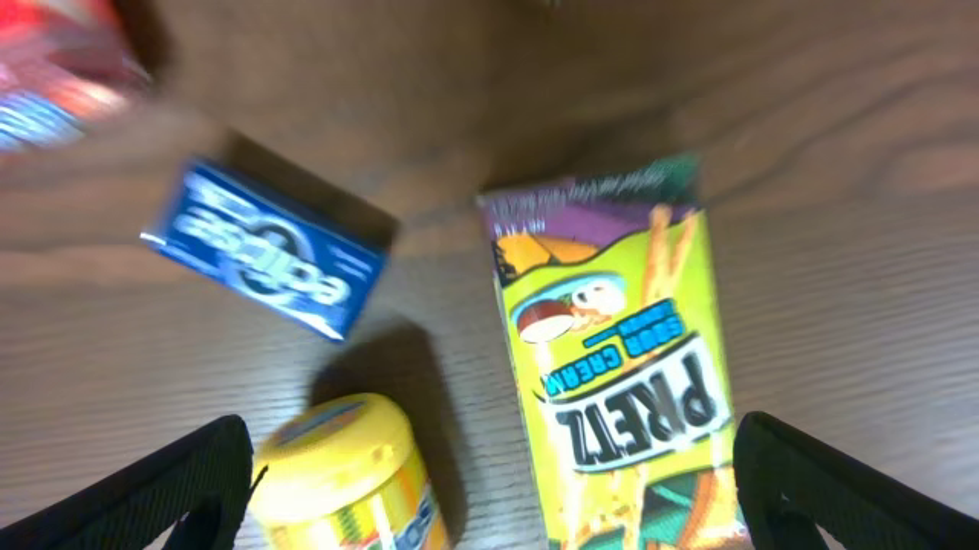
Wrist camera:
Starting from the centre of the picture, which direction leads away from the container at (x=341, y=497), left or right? right
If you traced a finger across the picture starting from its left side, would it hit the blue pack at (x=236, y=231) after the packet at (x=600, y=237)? no
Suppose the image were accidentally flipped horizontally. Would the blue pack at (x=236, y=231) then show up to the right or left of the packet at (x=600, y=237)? right
